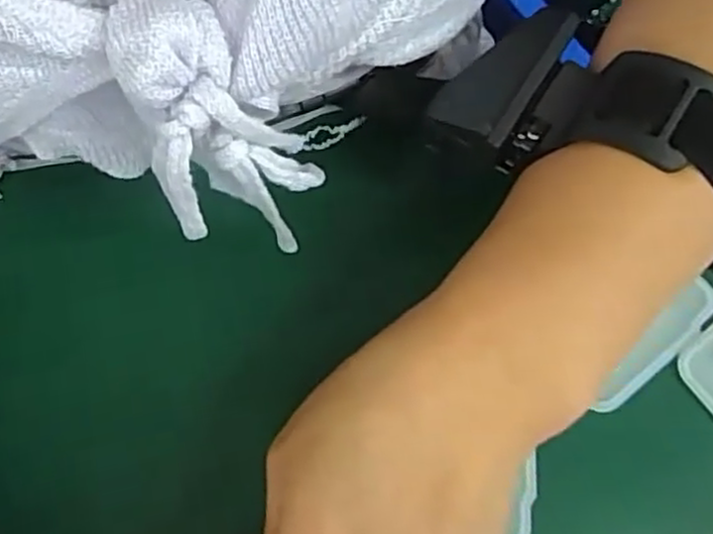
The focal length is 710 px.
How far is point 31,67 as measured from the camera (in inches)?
6.37

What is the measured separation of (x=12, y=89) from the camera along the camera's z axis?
16.7 cm

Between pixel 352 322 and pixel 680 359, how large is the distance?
120 mm

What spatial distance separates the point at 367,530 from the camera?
19.0 centimetres

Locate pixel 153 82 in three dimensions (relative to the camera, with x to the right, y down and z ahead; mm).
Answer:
(-46, -41, 152)

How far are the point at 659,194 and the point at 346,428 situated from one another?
10.9 cm

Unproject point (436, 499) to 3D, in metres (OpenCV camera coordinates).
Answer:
(0.020, 0.059, 0.199)

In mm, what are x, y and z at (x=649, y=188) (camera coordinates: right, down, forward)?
(81, -23, 209)

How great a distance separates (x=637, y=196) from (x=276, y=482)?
0.129m

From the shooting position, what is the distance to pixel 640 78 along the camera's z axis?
21.9 centimetres

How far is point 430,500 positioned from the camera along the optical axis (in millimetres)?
198

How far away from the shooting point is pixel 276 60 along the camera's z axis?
6.31 inches

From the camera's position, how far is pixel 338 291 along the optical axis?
10.88 inches

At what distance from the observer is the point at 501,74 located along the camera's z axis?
9.64 inches

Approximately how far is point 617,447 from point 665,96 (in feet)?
0.421

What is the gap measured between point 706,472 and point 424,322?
0.128 m

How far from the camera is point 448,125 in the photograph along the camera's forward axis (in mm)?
235

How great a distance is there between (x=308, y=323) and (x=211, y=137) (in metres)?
0.116
